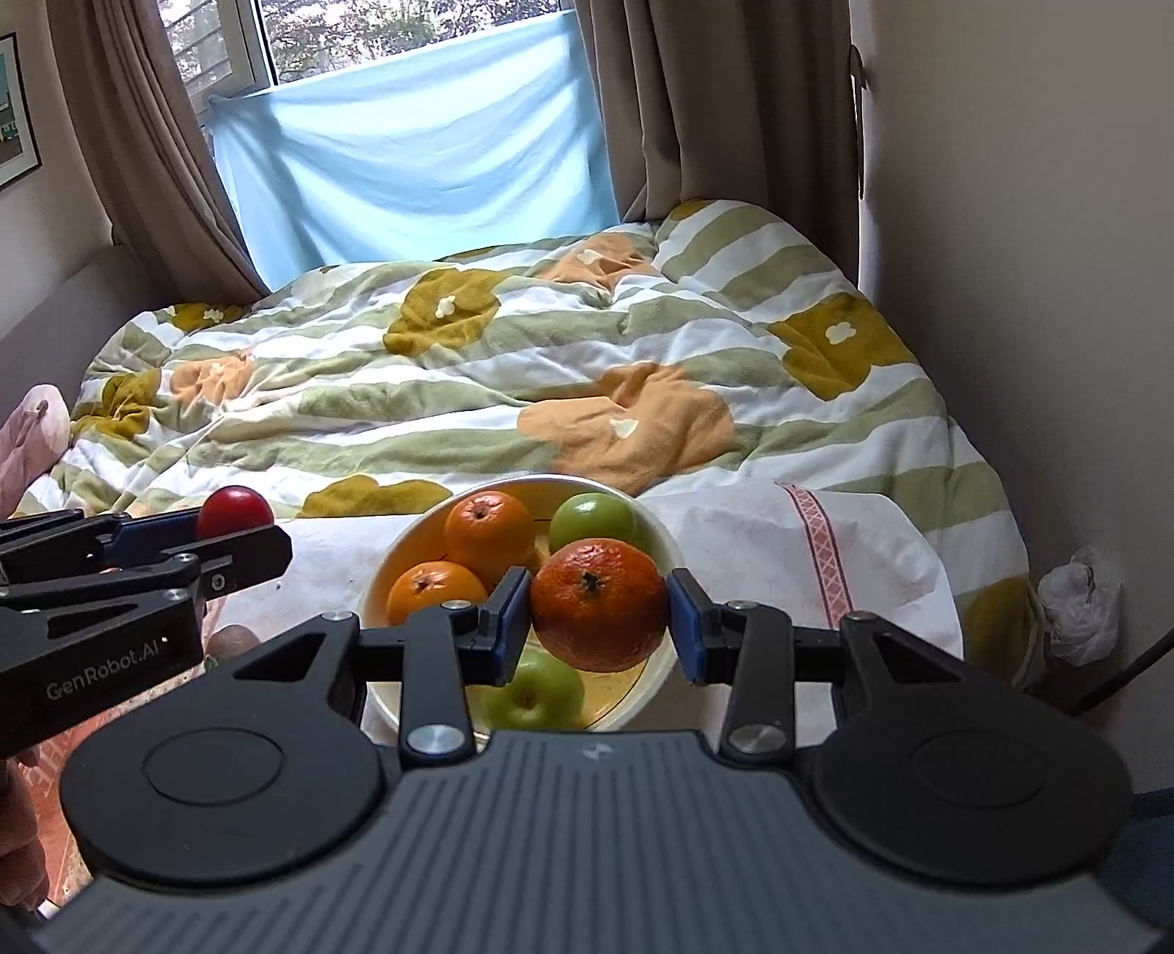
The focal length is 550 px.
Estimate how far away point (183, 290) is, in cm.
129.8
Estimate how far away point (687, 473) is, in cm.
66.3
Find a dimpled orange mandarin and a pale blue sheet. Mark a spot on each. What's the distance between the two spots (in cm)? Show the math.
Dimpled orange mandarin: pixel (599, 606), depth ≈ 12.0 cm
Pale blue sheet: pixel (419, 155), depth ≈ 129.0 cm
Difference across the image ≈ 97.9 cm
Depth difference = 129.0 − 12.0 = 117.0 cm
Distance = √(difference across the image² + depth difference²) = √(97.9² + 117.0²) = 152.6 cm
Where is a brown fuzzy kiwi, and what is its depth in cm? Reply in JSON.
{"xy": [230, 641], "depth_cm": 29.0}
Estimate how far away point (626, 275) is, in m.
1.046
